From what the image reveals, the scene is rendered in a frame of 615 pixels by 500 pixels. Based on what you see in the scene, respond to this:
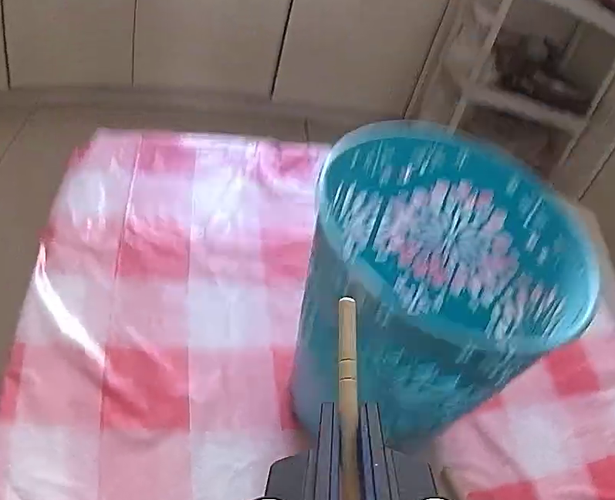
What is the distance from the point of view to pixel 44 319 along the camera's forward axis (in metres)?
0.283

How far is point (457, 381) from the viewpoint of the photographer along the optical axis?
17.7 centimetres

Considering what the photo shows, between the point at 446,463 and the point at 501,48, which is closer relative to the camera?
the point at 446,463

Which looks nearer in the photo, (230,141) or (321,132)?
(230,141)

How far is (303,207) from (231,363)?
0.165 m

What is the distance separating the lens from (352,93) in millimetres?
1223

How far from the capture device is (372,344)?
0.179 meters

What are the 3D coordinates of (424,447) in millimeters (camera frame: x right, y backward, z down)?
(75, -281, 127)

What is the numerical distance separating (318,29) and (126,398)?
1.036 meters

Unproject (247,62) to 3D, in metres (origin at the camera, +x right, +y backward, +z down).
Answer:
(-0.157, -1.141, -0.478)

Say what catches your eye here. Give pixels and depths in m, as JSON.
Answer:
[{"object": "white open shelf rack", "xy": [538, 28], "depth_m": 1.024}]

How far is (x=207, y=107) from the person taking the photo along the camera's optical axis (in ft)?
4.076

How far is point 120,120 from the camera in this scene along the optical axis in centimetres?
115.8

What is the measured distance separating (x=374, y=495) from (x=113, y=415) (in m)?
0.223

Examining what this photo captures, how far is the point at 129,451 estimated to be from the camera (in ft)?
0.796

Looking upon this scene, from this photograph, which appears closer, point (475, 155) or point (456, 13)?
point (475, 155)

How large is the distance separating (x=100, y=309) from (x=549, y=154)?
1177mm

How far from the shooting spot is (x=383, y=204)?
257mm
